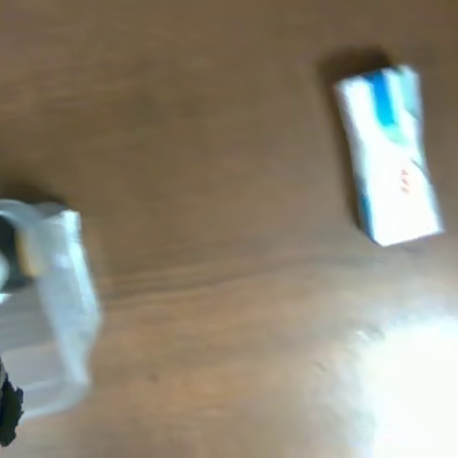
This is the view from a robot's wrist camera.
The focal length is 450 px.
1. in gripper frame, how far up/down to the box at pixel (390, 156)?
The up/down move of the end effector in its own frame that lines it up with the box at pixel (390, 156) is 25 millimetres down.
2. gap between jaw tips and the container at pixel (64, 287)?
The fingertips are 237 millimetres from the container at pixel (64, 287).
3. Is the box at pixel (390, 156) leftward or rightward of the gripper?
That's right.
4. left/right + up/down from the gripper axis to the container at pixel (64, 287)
To line the gripper up with the container at pixel (64, 287) in its own frame, it should move 107 millimetres to the left and 105 millimetres down.
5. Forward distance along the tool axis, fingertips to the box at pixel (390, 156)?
Approximately 232 millimetres.
